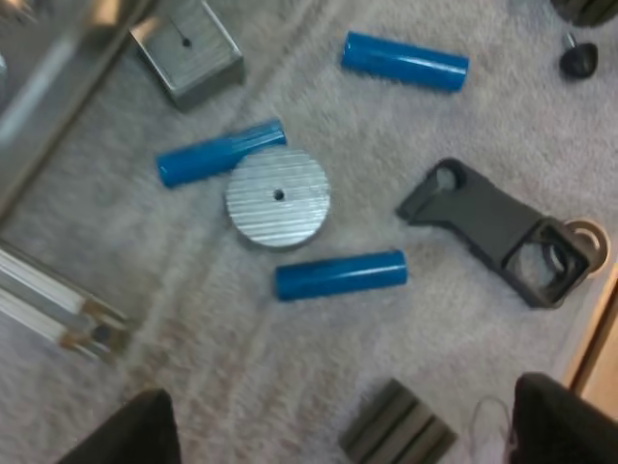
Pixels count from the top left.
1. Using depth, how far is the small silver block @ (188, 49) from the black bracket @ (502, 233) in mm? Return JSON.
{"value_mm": 179}
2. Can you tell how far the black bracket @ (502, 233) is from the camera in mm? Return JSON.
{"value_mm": 295}
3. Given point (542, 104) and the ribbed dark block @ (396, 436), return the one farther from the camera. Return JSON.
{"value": "point (542, 104)"}
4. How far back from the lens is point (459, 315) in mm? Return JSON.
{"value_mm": 304}
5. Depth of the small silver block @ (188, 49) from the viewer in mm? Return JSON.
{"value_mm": 286}
